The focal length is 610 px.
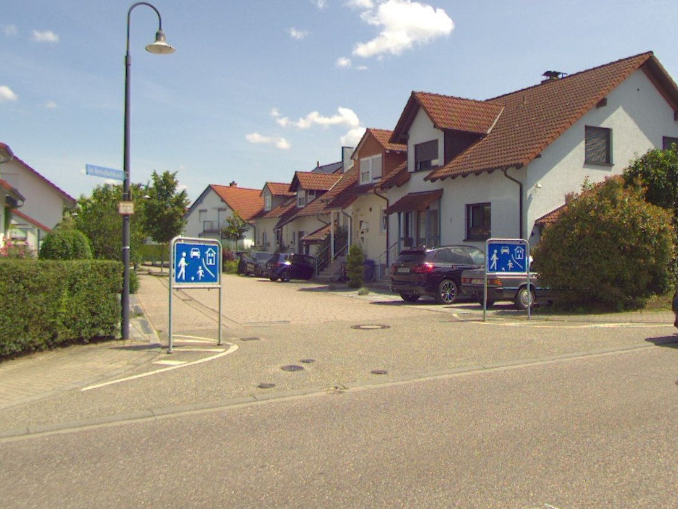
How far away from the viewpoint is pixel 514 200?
20.6 m

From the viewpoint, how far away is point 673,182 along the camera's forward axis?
574 inches

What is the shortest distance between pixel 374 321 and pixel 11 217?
94.9 feet

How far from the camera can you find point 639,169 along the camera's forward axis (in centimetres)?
1468

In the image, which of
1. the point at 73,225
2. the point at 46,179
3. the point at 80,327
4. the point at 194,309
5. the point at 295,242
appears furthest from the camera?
the point at 295,242

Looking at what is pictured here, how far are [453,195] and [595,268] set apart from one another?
10163 mm

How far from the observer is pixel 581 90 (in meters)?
21.9

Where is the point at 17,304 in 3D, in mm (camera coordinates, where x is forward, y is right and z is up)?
(7678, -4071, -615)

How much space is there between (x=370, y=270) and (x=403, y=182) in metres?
5.82

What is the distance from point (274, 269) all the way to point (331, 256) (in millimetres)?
3342

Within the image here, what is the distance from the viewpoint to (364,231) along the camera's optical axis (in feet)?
104

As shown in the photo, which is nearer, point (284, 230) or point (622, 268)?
point (622, 268)

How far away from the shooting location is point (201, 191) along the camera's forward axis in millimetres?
62540

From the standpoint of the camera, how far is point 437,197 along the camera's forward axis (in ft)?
79.1

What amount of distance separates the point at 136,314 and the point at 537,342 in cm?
912

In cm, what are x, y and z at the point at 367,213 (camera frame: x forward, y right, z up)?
(3122, 149, 200)

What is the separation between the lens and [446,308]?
14.2 metres

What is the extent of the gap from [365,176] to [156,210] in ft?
55.5

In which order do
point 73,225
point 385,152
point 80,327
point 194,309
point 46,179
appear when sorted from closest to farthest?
1. point 80,327
2. point 194,309
3. point 73,225
4. point 385,152
5. point 46,179

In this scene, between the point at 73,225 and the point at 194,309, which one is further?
the point at 73,225

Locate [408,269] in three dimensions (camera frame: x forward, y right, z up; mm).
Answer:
(17721, 2011, -387)

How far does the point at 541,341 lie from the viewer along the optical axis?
902 cm
